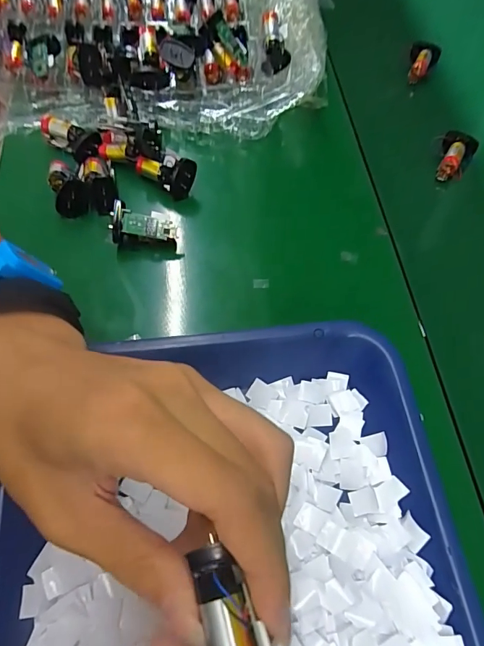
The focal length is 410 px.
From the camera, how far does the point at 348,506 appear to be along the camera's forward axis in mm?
246

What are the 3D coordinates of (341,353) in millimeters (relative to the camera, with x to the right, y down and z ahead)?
(70, 22, 282)

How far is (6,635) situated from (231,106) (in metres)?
0.432

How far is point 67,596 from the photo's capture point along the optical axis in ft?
0.688

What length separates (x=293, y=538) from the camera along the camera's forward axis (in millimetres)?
226

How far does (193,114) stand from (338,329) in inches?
10.66

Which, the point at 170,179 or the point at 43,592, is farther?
the point at 170,179

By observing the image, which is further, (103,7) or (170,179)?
(103,7)

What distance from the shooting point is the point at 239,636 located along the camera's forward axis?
112mm

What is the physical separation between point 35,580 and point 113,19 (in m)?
0.546

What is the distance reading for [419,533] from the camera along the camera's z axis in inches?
8.57

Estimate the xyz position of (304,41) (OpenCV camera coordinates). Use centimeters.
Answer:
(6.3, -27.0, 42.8)

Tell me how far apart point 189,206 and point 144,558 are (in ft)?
1.070

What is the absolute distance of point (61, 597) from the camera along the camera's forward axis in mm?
209

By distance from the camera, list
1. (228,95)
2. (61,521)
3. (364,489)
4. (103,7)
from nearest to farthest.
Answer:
(61,521), (364,489), (228,95), (103,7)

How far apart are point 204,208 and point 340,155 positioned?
194 millimetres

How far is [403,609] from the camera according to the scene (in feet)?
0.651

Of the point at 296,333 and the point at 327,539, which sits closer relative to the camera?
the point at 327,539

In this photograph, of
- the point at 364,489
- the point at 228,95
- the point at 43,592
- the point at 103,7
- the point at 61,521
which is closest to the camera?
the point at 61,521

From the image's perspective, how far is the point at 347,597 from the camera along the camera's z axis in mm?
198

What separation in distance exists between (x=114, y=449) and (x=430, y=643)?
200mm

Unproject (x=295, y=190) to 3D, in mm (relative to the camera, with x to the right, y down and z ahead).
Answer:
(74, -173, 567)

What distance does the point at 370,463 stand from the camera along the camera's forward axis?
0.250 meters
